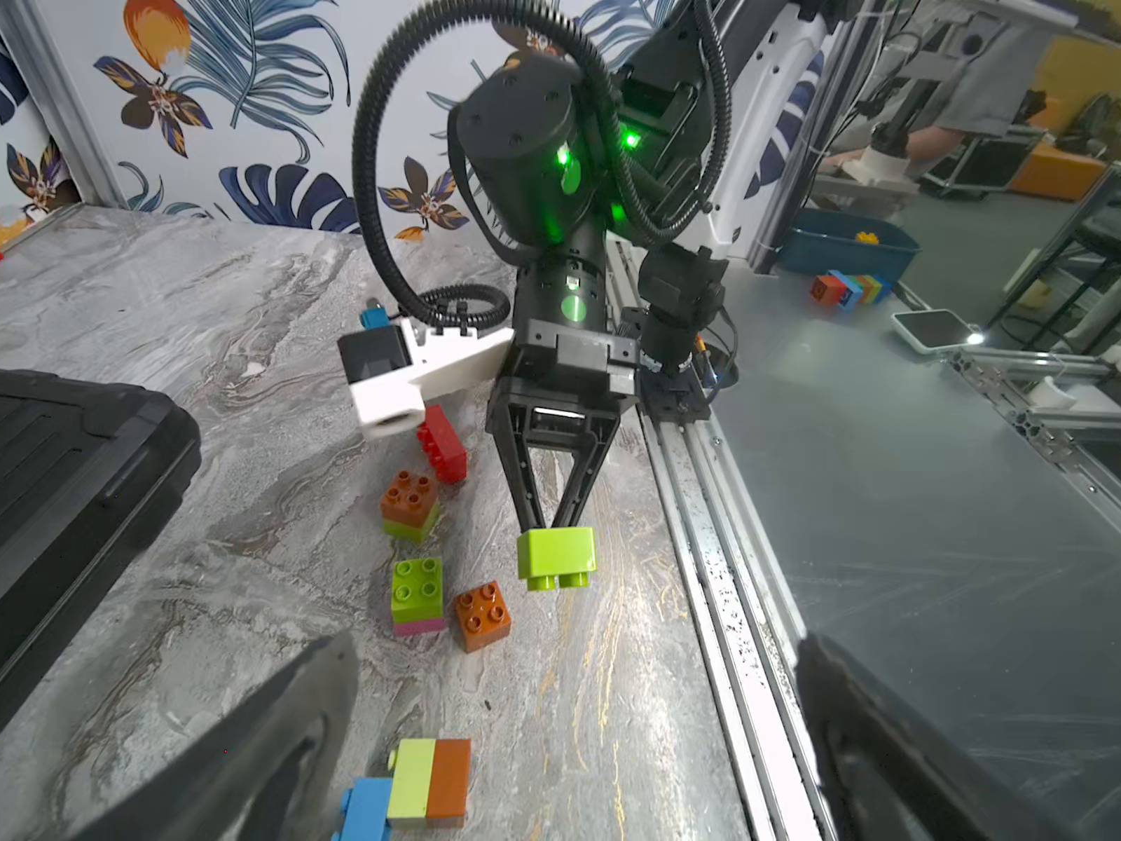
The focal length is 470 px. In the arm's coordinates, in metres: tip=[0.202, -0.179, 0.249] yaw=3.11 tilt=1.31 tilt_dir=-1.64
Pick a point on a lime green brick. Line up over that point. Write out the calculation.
Lime green brick: at (557, 555)
Going straight down, the gripper lands: below the picture
Error right in the picture ≈ 0.005 m
Error up in the picture ≈ 0.087 m
Picture right, in the arm's axes = (cos(yaw), sin(yaw)) = (cos(3.11), sin(3.11)) = (-1.000, 0.032)
Picture up, in the arm's axes = (-sin(yaw), cos(yaw)) = (-0.032, -1.000)
Move = error right × picture right + error up × picture up = 0.005 × (-1.000, 0.032) + 0.087 × (-0.032, -1.000) = (-0.008, -0.087) m
Target = tip + move = (0.202, -0.179) + (-0.008, -0.087) = (0.194, -0.266) m
Distance to move = √((-0.008)² + (-0.087)²) = 0.087 m
Lined up to begin with (within 0.02 m)? 0.087 ≥ 0.02, so no
